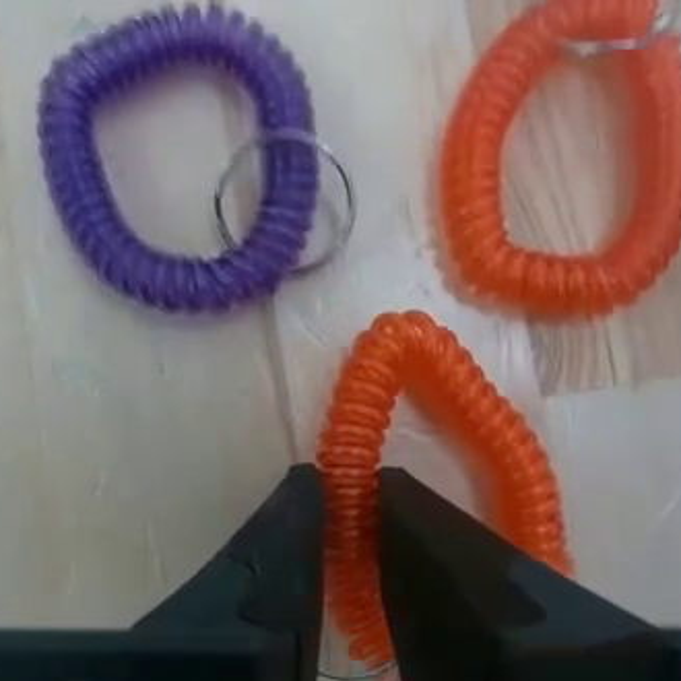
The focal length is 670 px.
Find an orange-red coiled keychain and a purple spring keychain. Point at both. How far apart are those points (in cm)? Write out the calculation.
Orange-red coiled keychain: at (556, 285), depth ≈ 11.3 cm
Purple spring keychain: at (207, 38), depth ≈ 11.5 cm
Difference across the image ≈ 7.3 cm
Depth difference = 11.5 - 11.3 = 0.2 cm
Straight-line distance = √(difference across the image² + depth difference²) = √(7.3² + 0.2²) = 7.3 cm
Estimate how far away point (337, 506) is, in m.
0.109
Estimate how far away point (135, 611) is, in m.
0.113
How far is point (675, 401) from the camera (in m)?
0.118
